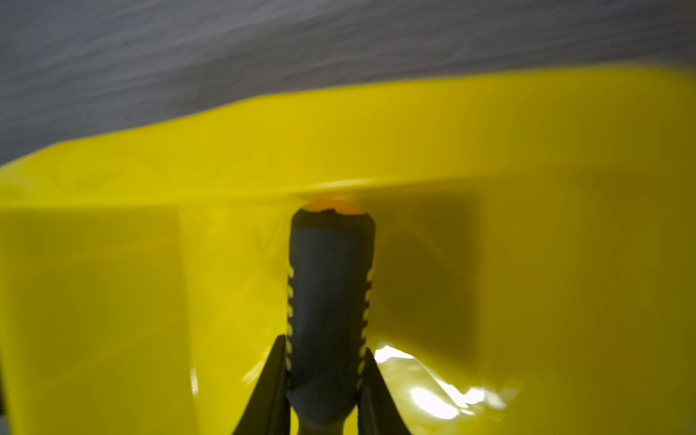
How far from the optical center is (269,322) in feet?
0.403

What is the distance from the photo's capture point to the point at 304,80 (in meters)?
0.108

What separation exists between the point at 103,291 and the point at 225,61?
4.39 inches

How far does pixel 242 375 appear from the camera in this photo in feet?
0.431

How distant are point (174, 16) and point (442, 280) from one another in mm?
180

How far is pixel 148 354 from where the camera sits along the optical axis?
4.66 inches

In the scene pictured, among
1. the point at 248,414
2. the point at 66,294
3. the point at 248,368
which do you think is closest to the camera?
the point at 248,414

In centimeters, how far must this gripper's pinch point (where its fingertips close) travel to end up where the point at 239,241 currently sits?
6.8

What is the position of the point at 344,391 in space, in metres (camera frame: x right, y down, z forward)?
(0.002, 0.045, 0.067)

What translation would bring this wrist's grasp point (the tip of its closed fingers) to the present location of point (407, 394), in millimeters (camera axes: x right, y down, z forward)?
(33, 24, 15)

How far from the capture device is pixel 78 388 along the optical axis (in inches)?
3.71

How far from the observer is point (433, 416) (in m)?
0.106

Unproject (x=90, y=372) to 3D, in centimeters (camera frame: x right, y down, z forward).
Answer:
(-9.9, 5.9, 9.8)

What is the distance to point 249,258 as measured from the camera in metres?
0.122

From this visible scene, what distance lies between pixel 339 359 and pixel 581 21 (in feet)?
0.392

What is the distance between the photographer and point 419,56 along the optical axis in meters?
0.091

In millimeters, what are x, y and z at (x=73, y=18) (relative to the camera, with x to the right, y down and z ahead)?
(-172, -122, 159)

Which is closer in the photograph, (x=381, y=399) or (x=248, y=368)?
(x=381, y=399)

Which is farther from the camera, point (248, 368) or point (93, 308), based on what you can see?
point (248, 368)

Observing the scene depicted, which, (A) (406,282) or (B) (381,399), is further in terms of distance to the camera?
(A) (406,282)

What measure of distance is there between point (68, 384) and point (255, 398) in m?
0.088

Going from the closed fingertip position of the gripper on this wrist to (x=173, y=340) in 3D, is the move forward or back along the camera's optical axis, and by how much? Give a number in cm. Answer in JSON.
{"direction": "forward", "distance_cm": 3.6}

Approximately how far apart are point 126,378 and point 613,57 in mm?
214

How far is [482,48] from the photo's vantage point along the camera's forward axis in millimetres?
84

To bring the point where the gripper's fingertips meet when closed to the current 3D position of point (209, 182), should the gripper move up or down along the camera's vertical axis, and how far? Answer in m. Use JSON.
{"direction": "up", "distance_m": 0.058}

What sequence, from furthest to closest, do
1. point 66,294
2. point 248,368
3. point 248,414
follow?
point 248,368
point 66,294
point 248,414

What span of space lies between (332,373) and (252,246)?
0.072 meters
